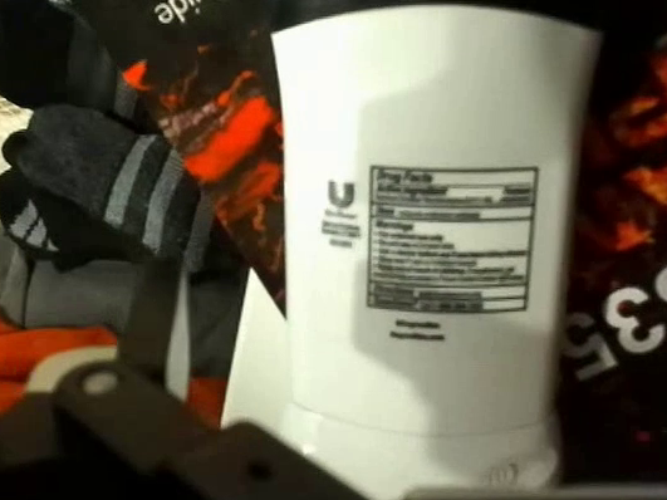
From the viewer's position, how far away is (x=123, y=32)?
0.685 feet

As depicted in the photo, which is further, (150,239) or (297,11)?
(150,239)

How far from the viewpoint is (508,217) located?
196 mm

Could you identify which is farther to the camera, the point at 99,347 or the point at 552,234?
the point at 99,347

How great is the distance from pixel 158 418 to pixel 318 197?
10.0 cm

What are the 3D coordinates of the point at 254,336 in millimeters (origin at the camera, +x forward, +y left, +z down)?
(243, 21, 22)

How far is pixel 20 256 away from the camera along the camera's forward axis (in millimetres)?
419

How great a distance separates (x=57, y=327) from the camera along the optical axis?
15.79 inches

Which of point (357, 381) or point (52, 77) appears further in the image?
point (52, 77)

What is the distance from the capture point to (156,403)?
11.2 cm

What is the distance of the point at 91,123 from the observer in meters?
0.369

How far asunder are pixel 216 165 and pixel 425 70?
0.062 metres

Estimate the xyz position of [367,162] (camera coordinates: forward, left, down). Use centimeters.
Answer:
(19.4, -0.7, -1.8)

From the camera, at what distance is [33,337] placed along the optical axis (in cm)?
39.3

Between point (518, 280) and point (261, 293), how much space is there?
6.9 centimetres

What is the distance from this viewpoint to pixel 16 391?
0.381m

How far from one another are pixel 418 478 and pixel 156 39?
118 mm
